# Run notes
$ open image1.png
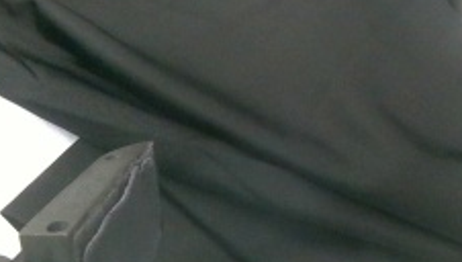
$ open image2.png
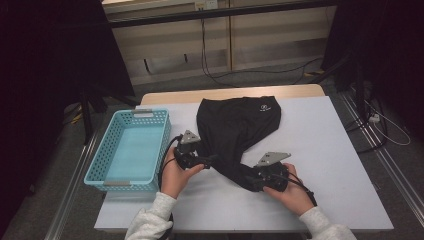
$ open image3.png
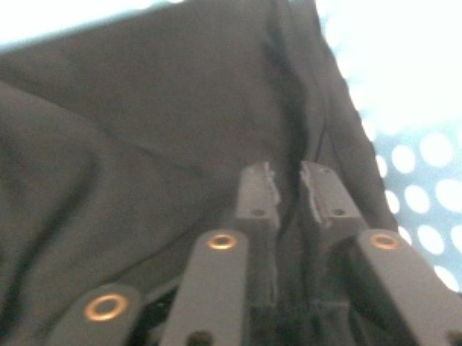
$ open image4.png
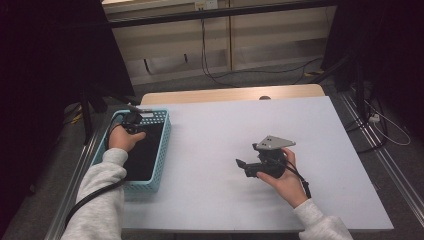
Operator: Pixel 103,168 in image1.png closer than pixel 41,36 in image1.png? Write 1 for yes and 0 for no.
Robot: 1
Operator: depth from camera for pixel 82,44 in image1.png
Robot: 18.4 centimetres.
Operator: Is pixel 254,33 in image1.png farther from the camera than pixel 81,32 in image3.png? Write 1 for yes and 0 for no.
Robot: 1
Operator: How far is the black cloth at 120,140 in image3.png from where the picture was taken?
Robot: 12.1 centimetres.
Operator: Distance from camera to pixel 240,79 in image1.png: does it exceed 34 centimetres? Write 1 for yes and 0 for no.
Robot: 0
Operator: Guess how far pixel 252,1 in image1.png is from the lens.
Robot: 20.3 centimetres.
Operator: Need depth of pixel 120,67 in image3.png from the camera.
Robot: 12.3 centimetres.
